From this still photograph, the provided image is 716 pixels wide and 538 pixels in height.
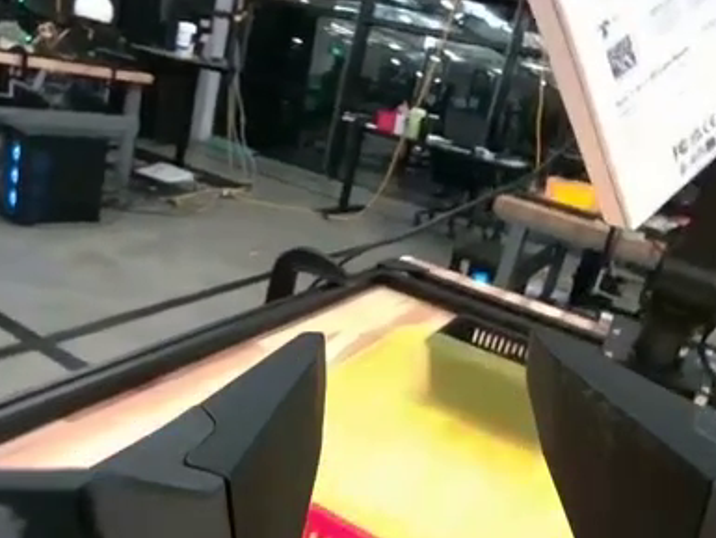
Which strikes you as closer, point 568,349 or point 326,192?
point 568,349

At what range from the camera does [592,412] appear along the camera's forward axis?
8.0cm

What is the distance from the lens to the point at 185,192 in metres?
4.41

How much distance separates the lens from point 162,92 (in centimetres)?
471.2

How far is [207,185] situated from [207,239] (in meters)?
1.11

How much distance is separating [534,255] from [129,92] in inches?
108.31

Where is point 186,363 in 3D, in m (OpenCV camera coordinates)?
(-0.143, 0.079, 0.511)

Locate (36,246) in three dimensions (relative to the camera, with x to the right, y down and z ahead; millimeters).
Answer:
(-1579, -111, 2991)

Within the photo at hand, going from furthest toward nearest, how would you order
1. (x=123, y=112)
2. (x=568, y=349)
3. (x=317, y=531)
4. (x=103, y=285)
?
(x=123, y=112) → (x=103, y=285) → (x=317, y=531) → (x=568, y=349)

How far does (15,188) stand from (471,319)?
3.21 meters

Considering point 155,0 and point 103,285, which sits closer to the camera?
point 103,285

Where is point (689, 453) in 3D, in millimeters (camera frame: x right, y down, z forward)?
(35, 19, 62)

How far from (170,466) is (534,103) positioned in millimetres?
4995

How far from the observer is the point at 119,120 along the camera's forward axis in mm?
3548

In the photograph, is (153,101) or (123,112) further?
(153,101)

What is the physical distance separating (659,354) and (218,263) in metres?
2.92

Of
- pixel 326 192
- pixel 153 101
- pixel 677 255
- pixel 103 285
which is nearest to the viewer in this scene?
pixel 677 255

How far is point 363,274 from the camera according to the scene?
81.4 centimetres

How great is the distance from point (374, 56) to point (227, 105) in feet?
4.80

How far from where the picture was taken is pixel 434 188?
5095 mm

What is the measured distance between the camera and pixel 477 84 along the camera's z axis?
4.92 metres

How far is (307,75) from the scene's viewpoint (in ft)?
17.72

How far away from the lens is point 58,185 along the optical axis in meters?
3.28
